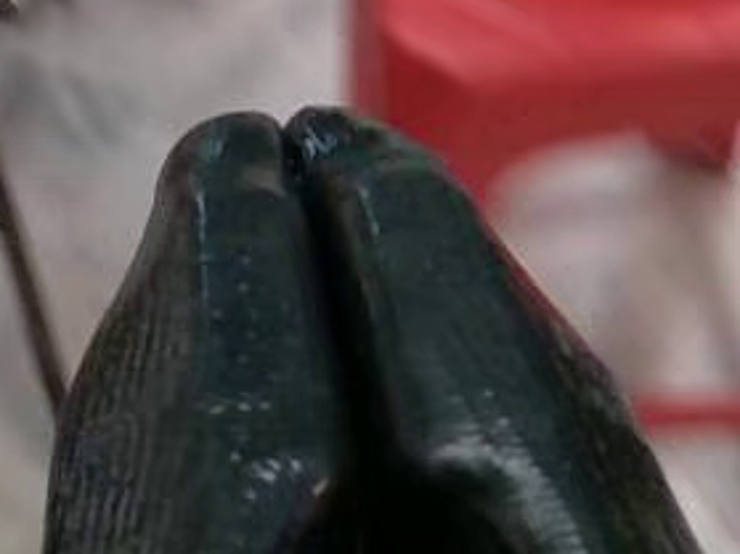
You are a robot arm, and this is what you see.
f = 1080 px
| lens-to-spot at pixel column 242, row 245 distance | 68 millimetres. |
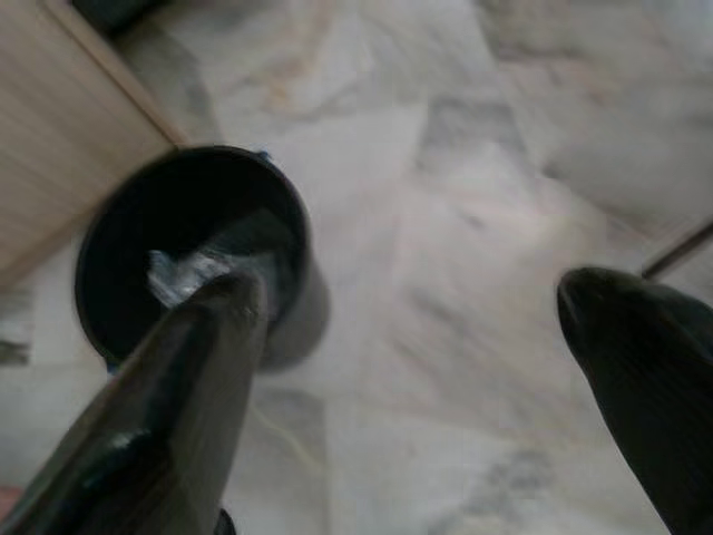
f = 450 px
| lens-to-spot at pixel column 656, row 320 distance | 70 millimetres. |
